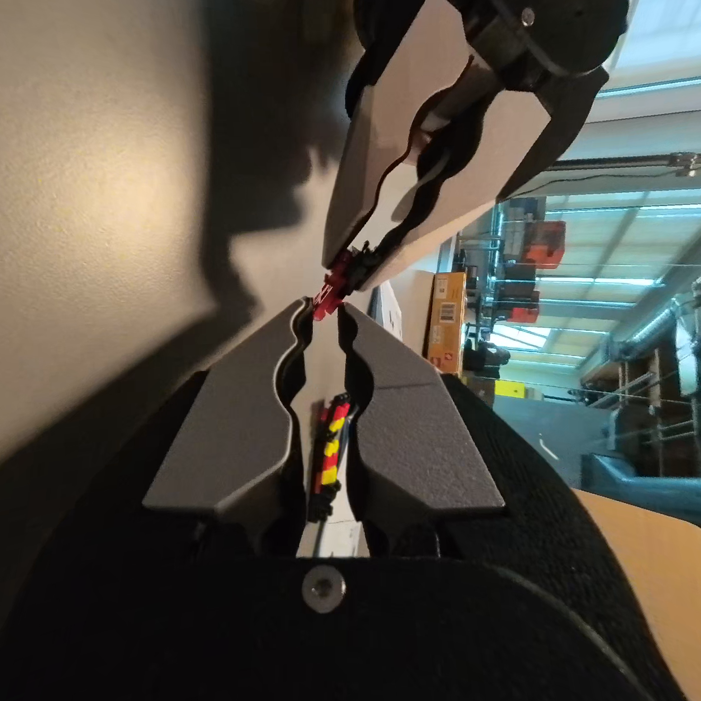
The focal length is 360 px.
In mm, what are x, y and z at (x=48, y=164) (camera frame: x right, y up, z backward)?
(-65, 40, -72)

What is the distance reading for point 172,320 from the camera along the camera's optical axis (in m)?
0.108

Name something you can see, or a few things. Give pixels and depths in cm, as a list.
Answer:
- orange box (446, 319): 55.5 cm

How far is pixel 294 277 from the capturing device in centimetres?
17.5

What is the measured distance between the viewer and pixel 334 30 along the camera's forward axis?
18.2cm

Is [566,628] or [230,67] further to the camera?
[230,67]

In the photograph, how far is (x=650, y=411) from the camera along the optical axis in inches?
204.04

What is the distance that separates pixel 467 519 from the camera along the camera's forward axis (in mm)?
66

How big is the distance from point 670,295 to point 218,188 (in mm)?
6181

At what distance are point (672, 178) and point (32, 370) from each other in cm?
419.1

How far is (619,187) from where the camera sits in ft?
10.408

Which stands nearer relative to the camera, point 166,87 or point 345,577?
point 345,577

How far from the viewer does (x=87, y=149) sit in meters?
0.078

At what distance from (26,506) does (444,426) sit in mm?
94

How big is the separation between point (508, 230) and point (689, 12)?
169.0cm

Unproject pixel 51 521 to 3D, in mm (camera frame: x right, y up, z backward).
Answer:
(-71, -40, -83)

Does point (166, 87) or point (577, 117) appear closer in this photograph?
point (166, 87)

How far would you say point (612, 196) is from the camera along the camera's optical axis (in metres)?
3.879
